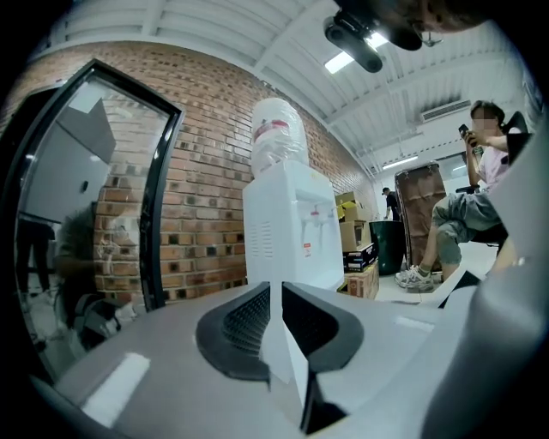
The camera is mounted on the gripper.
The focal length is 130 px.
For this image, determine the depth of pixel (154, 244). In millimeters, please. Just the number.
226
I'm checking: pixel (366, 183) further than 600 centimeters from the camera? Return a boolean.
false
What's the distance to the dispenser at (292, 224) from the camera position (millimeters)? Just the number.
327
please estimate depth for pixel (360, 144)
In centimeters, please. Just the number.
285.3
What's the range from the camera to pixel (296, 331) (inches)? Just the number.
3.0
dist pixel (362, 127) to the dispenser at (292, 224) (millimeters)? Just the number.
3594
